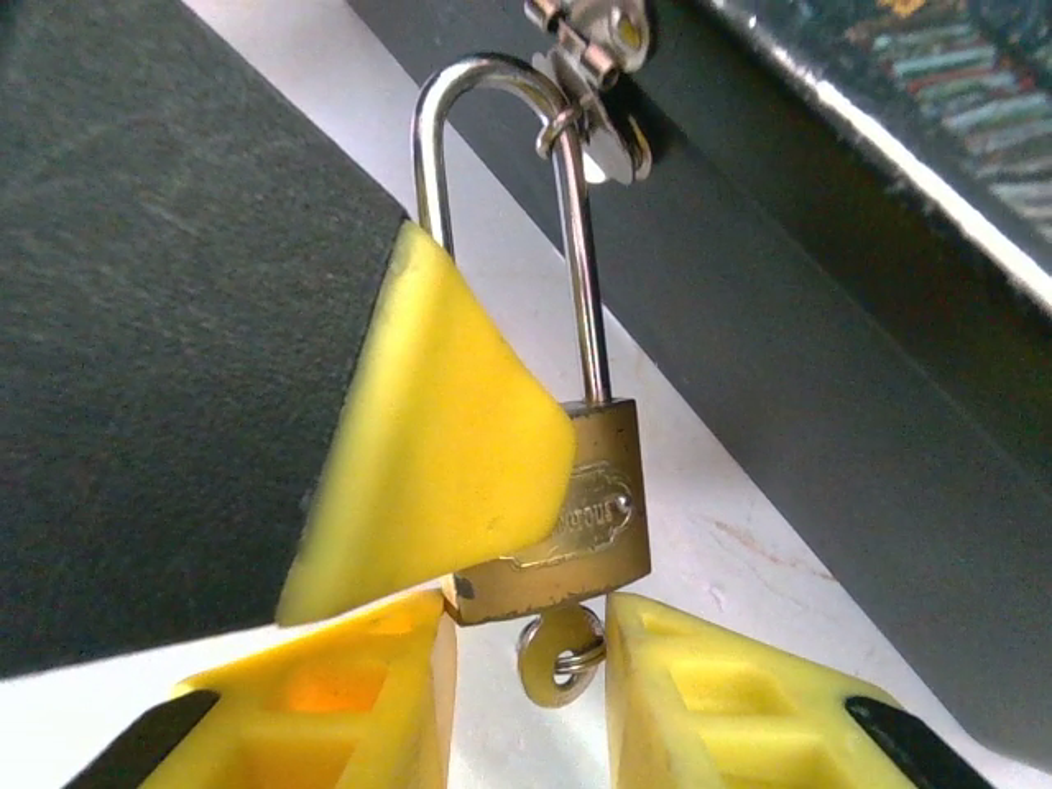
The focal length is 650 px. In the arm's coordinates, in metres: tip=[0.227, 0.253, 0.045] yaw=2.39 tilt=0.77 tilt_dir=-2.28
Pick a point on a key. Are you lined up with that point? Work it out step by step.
Key: at (559, 656)
Going straight down, the gripper lands at: (531, 625)
Offset right in the picture ≈ 0.004 m
Offset up in the picture ≈ -0.004 m
Picture right, in the arm's axes = (cos(yaw), sin(yaw)) = (cos(2.39), sin(2.39)) = (-0.731, 0.683)
Picture up, in the arm's axes = (-sin(yaw), cos(yaw)) = (-0.683, -0.731)
Move = offset right × picture right + offset up × picture up = 0.004 × (-0.731, 0.683) + (-0.004) × (-0.683, -0.731) = (0.000, 0.006) m
New position = tip + move = (0.227, 0.253) + (0.000, 0.006) = (0.227, 0.259) m
Length of the move = √(0.000² + 0.006²) = 0.006 m
Lined up (within 0.02 m)? 0.006 < 0.02, so yes
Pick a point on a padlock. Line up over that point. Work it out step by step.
Padlock: at (587, 518)
Going straight down, the gripper lands at: (531, 625)
Offset right in the picture ≈ 0.008 m
Offset up in the picture ≈ 0.013 m
Picture right, in the arm's axes = (cos(yaw), sin(yaw)) = (cos(2.39), sin(2.39)) = (-0.731, 0.683)
Picture up, in the arm's axes = (-sin(yaw), cos(yaw)) = (-0.683, -0.731)
Move = offset right × picture right + offset up × picture up = 0.008 × (-0.731, 0.683) + 0.013 × (-0.683, -0.731) = (-0.015, -0.004) m
New position = tip + move = (0.227, 0.253) + (-0.015, -0.004) = (0.212, 0.249) m
Length of the move = √((-0.015)² + (-0.004)²) = 0.016 m
Lined up to begin with (within 0.02 m)? 0.016 < 0.02, so yes
